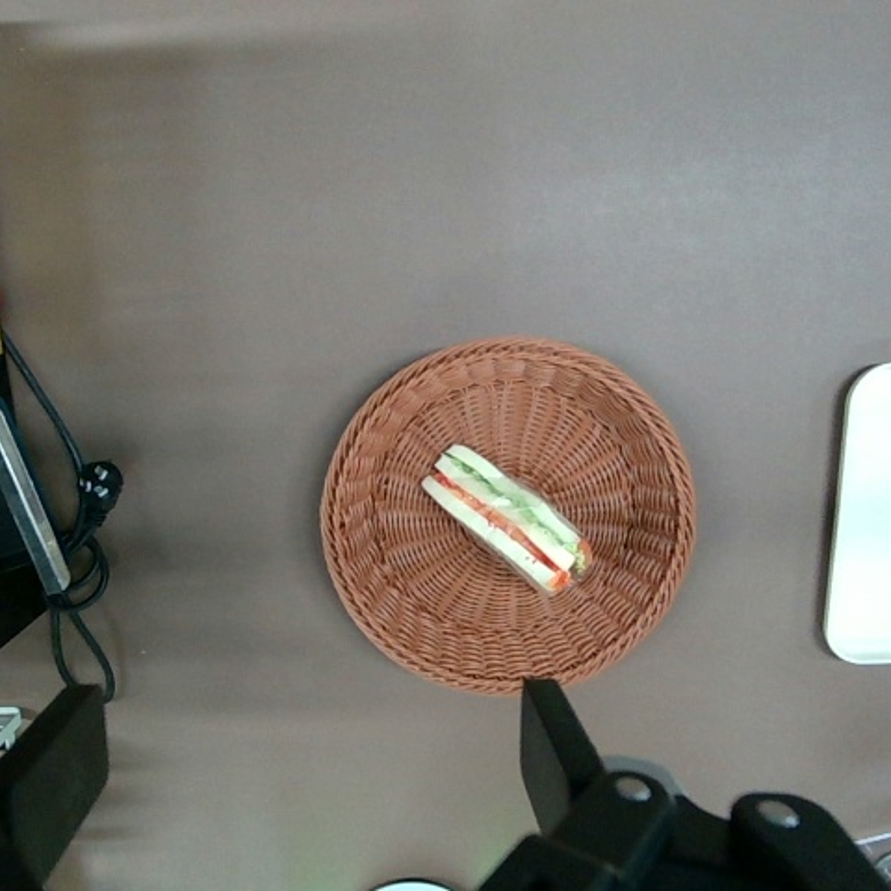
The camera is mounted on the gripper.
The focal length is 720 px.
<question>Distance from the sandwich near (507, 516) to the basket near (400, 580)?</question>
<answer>roughly 13.9 cm</answer>
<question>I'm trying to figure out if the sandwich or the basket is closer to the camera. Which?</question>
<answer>the sandwich</answer>
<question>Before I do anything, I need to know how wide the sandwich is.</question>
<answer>roughly 4.9 cm</answer>
